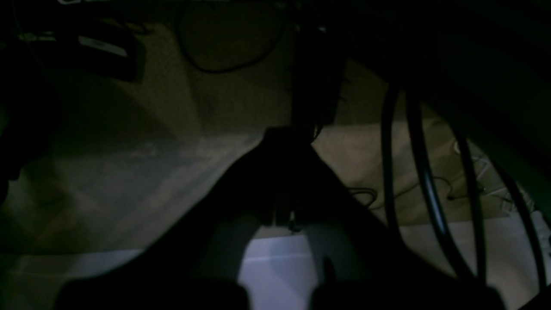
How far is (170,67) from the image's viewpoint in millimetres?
340
